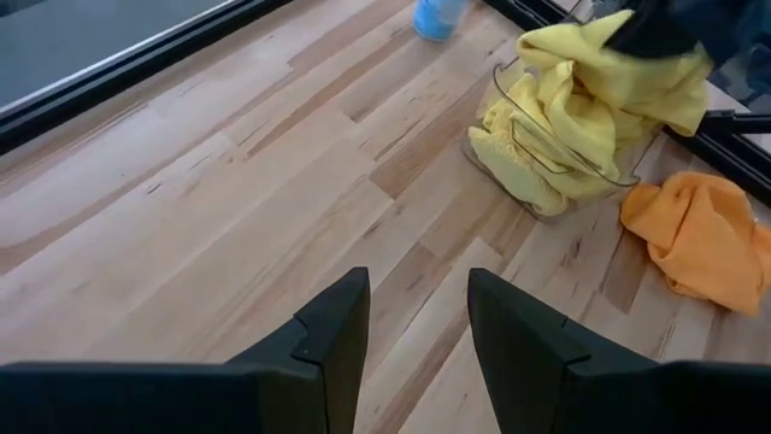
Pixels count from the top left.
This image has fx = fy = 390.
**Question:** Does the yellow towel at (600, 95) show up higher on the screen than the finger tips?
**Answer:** Yes.

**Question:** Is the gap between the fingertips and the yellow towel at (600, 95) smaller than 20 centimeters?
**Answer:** No.

